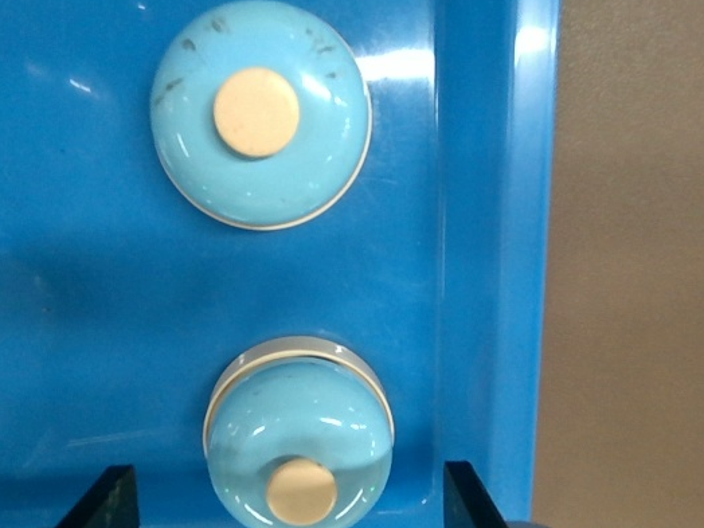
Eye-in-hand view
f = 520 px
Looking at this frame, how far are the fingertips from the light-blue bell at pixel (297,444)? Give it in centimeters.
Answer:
2.1 cm
